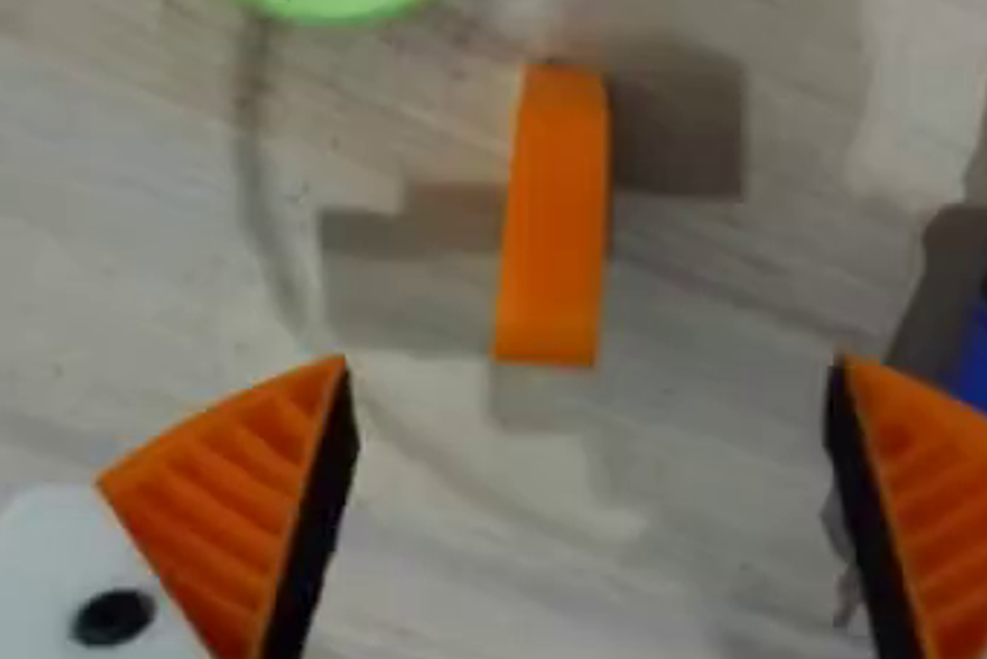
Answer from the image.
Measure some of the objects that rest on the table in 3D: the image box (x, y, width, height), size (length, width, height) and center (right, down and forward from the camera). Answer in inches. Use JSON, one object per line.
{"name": "orange plastic block", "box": [494, 64, 116, 302], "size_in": [1.7, 0.8, 3.5], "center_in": [0.5, -1.2, 9.0]}

